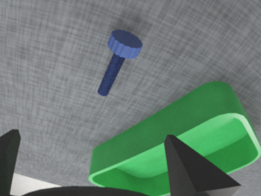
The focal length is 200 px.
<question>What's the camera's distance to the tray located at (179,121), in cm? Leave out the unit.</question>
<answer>22.0</answer>
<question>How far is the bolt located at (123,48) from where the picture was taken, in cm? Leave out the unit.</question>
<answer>16.0</answer>
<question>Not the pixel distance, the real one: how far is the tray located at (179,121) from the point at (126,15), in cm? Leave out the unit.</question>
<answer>12.4</answer>
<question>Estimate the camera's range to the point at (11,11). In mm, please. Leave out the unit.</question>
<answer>155</answer>
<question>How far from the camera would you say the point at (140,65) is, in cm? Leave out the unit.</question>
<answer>20.6</answer>
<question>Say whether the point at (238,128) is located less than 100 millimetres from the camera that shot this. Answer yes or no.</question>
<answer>No</answer>
